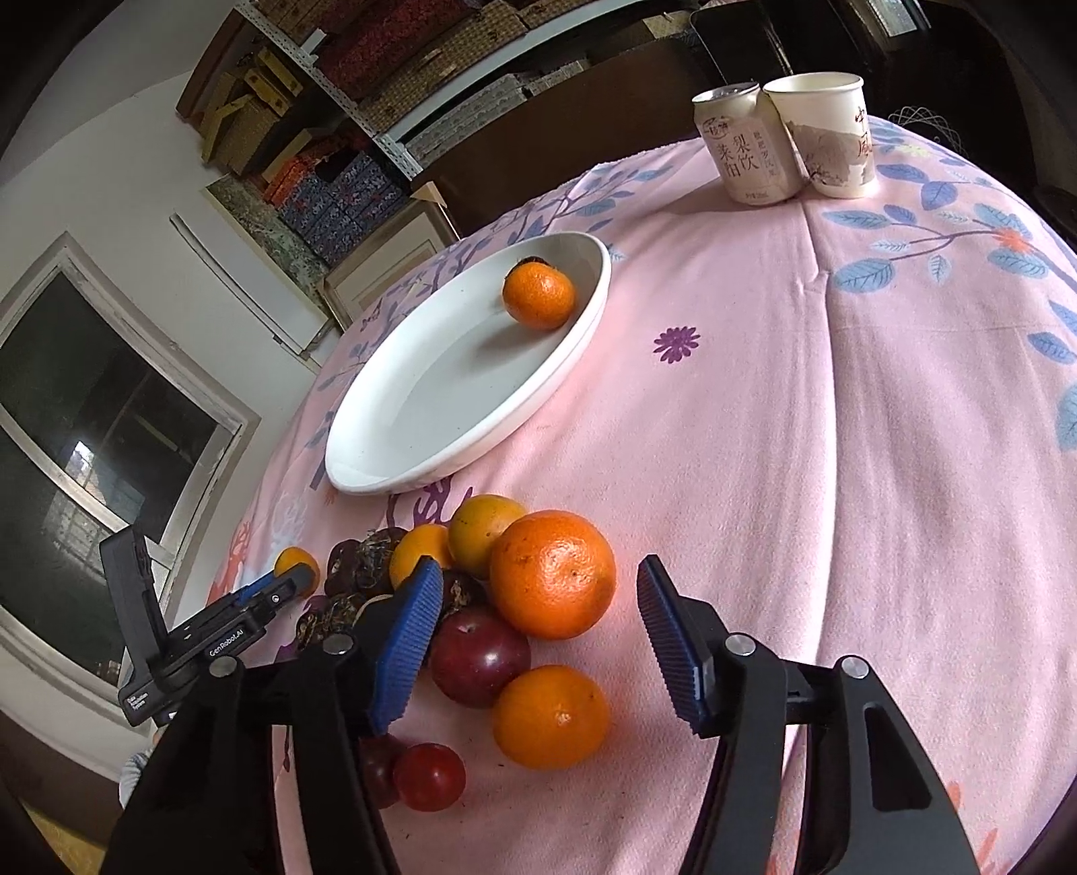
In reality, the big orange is 4 centimetres wide.
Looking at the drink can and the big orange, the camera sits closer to the big orange.
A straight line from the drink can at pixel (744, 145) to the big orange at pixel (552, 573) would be 29 centimetres long.
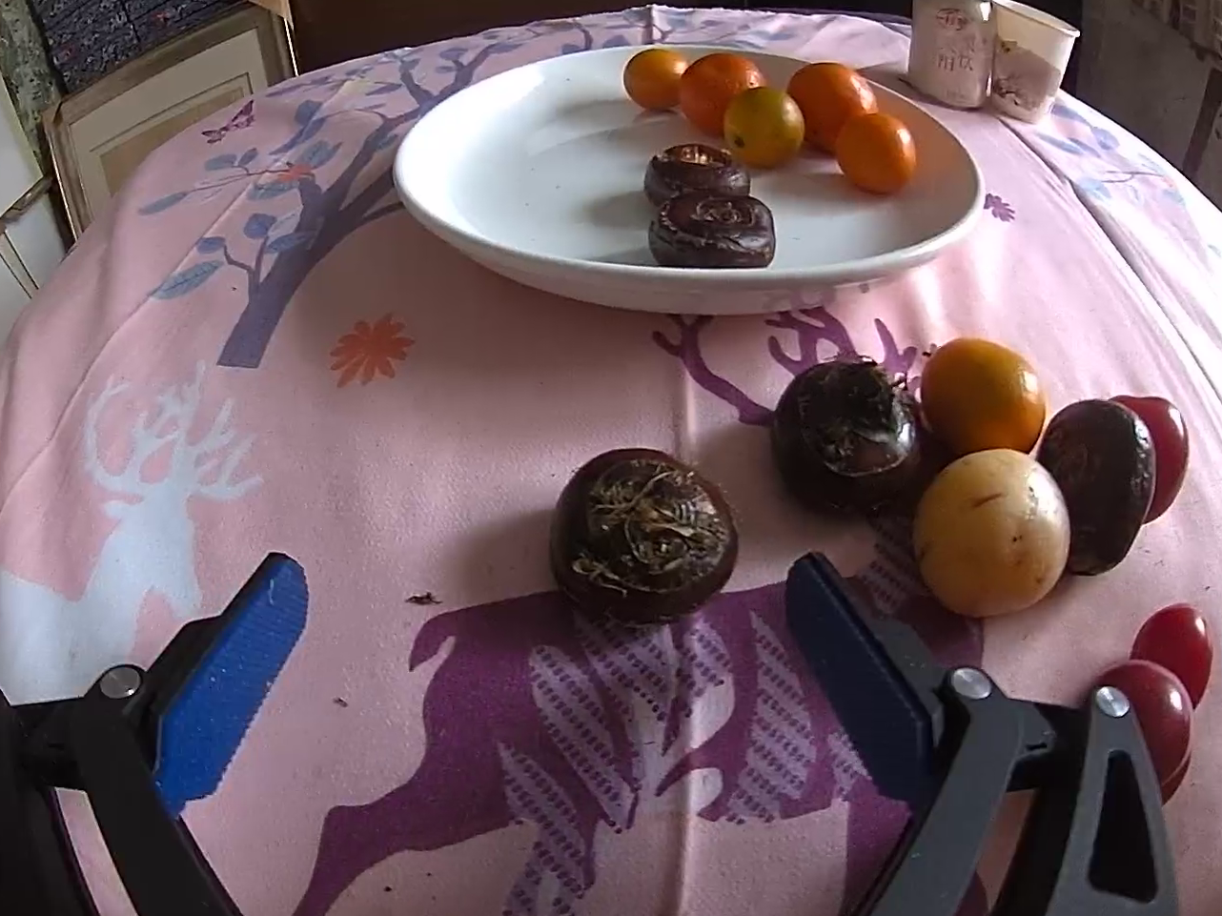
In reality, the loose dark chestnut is 4 centimetres wide.
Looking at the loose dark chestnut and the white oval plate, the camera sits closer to the loose dark chestnut.
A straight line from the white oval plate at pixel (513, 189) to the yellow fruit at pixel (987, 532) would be 23 centimetres long.
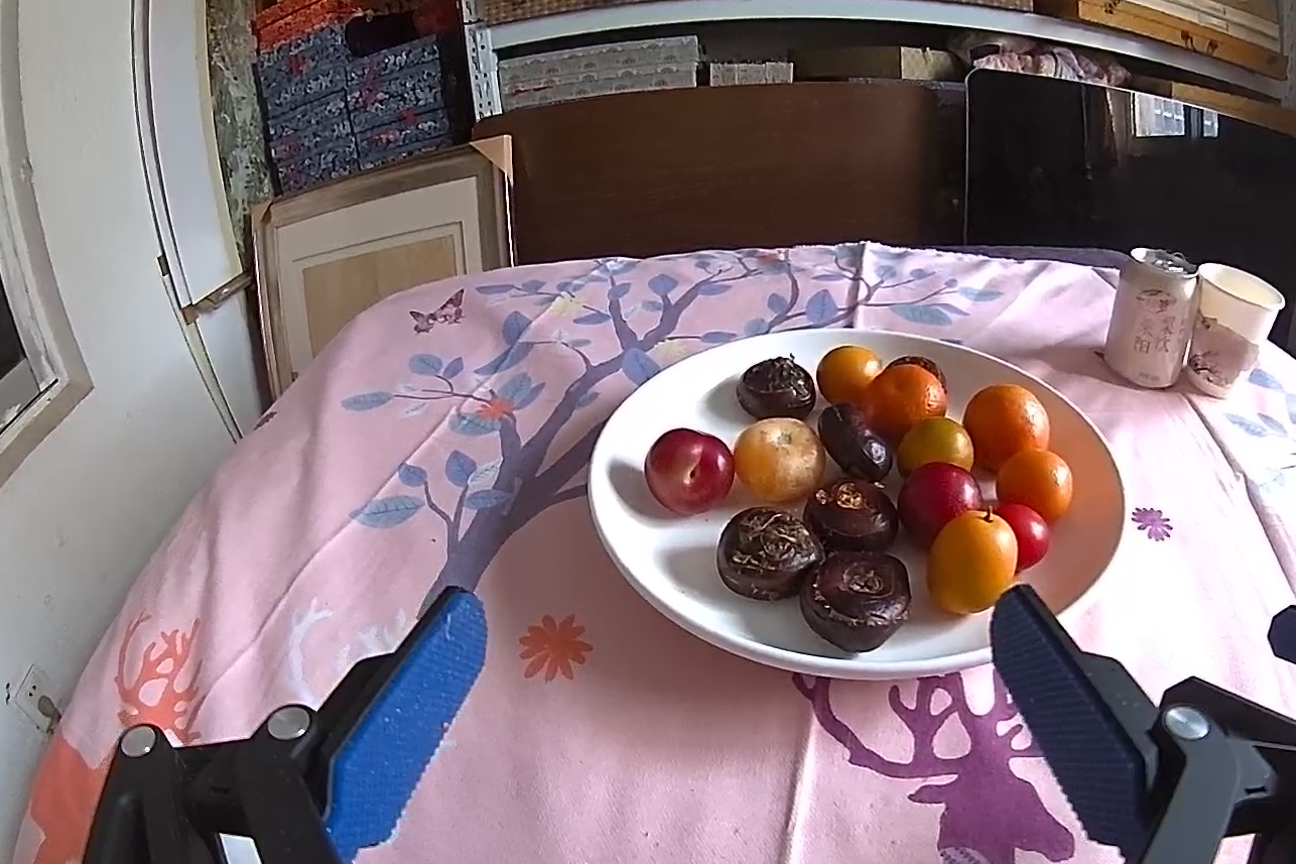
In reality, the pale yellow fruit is 4 centimetres wide.
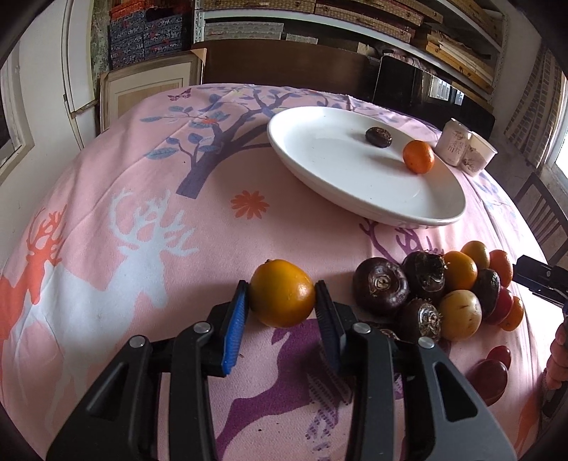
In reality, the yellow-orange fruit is 3 centimetres wide.
